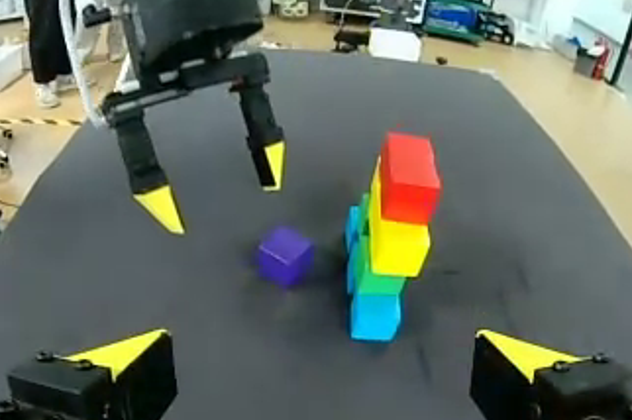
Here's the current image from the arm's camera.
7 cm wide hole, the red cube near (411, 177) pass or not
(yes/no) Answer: Yes
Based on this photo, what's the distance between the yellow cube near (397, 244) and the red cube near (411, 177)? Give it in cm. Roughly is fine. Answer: 4
